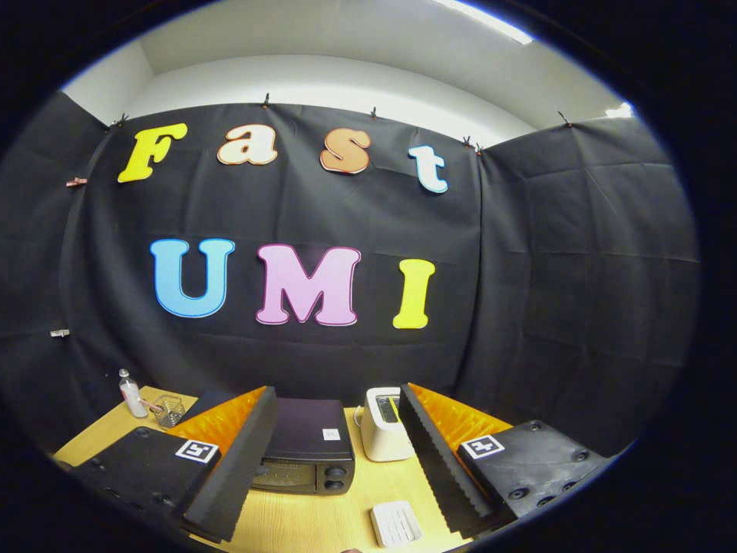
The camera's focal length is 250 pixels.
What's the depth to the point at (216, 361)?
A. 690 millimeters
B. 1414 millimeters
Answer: A
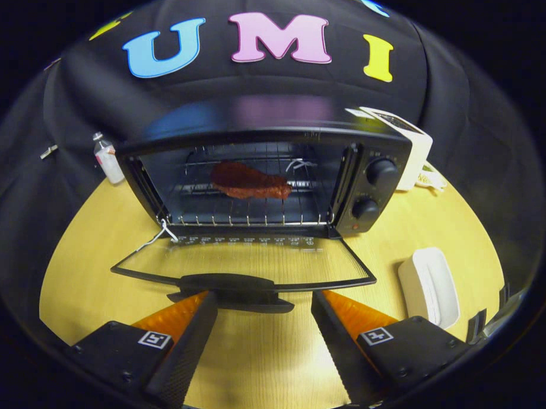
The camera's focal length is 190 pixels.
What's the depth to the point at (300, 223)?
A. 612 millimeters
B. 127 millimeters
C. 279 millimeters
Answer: C
